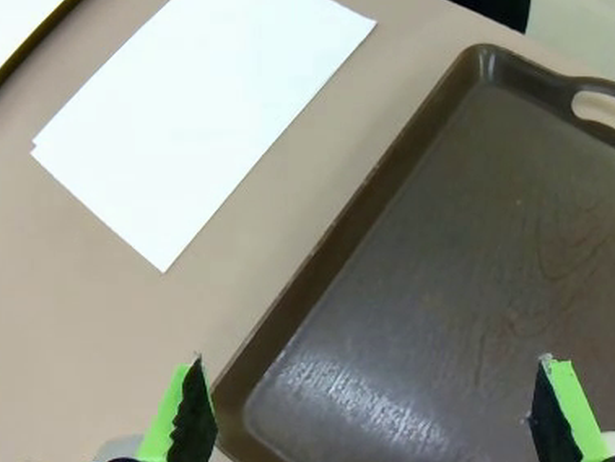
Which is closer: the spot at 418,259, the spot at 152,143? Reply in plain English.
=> Of the spot at 418,259 and the spot at 152,143, the lower depth value goes to the spot at 418,259.
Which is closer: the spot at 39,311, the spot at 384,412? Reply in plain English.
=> Of the spot at 39,311 and the spot at 384,412, the lower depth value goes to the spot at 384,412.
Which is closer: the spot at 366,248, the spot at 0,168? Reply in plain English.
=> Of the spot at 366,248 and the spot at 0,168, the lower depth value goes to the spot at 366,248.
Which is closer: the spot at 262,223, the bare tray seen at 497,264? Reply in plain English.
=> Of the spot at 262,223 and the bare tray seen at 497,264, the lower depth value goes to the bare tray seen at 497,264.
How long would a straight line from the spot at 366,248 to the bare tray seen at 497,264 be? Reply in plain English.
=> Measured point to point, the spot at 366,248 and the bare tray seen at 497,264 are 0.100 m apart.
